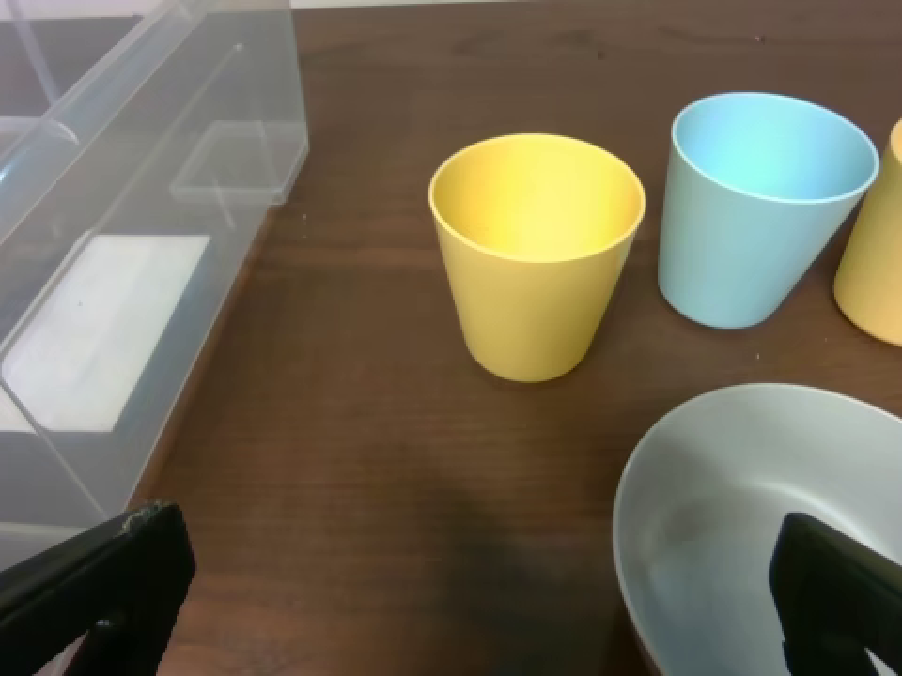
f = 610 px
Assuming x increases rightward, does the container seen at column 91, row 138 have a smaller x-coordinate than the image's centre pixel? yes
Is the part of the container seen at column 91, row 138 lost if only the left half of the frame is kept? no
